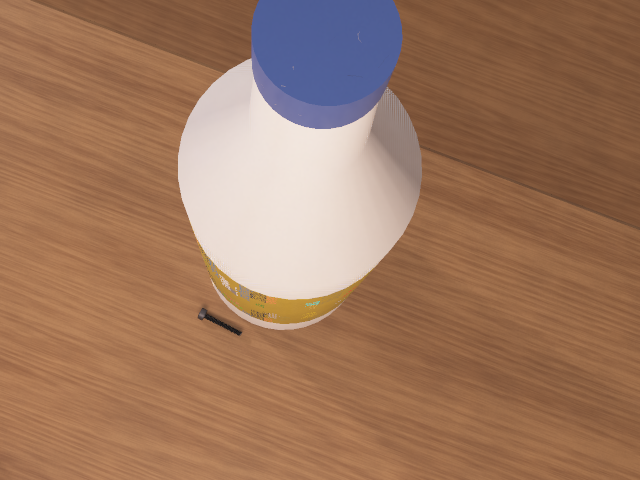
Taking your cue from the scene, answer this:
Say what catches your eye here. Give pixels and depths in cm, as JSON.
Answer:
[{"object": "bolt", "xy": [218, 322], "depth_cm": 48.5}]

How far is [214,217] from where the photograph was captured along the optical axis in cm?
29.4

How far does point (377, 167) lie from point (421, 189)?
234mm

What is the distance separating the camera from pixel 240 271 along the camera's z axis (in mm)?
306

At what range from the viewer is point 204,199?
0.29 metres

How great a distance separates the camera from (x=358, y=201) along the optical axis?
276 millimetres

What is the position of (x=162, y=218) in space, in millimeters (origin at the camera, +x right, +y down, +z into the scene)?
(-77, -11, 495)

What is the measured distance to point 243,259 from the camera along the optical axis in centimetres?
30.0

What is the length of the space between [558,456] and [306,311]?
0.17 meters

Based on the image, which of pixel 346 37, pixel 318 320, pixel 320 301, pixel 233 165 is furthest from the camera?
pixel 318 320

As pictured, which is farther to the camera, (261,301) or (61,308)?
(61,308)

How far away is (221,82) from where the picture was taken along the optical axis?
0.31 metres

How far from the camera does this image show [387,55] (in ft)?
0.65

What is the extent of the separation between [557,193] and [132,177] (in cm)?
106.7

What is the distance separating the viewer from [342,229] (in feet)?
0.93

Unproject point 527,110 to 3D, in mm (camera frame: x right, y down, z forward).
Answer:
(306, -191, 1485)

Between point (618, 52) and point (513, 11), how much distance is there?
0.17 m

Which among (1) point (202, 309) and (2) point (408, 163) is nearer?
(2) point (408, 163)
